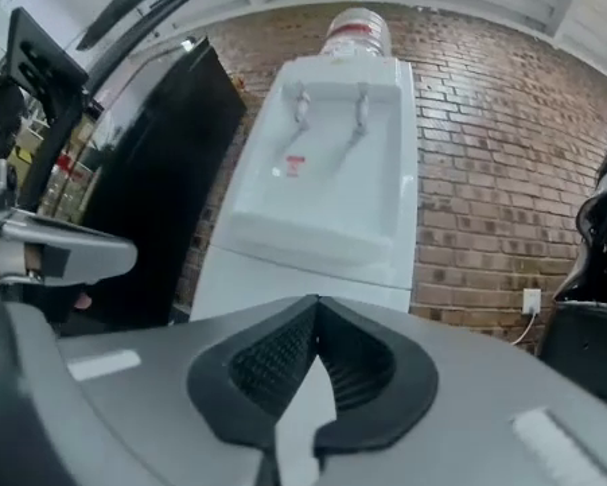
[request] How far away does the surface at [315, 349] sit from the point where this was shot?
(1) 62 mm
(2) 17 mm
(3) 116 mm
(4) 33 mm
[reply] (3)
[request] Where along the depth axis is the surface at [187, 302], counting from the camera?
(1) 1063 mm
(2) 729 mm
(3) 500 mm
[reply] (2)
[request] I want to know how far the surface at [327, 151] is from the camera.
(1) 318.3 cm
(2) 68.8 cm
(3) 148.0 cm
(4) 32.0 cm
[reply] (4)
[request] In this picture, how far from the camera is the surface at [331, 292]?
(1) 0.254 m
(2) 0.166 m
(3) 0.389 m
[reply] (1)
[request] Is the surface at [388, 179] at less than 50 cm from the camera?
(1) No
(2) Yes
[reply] (2)
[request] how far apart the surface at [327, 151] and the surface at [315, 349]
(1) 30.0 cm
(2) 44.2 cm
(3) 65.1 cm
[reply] (1)
